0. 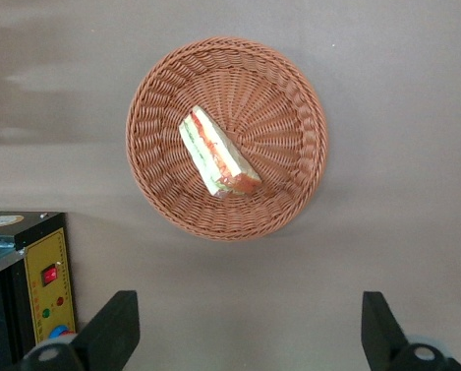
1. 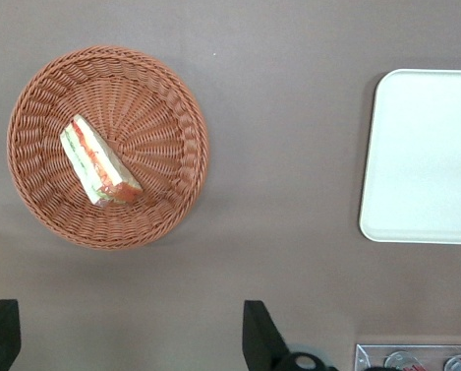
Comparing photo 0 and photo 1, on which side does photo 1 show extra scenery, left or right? Right.
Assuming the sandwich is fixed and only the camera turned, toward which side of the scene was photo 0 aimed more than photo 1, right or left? Left.
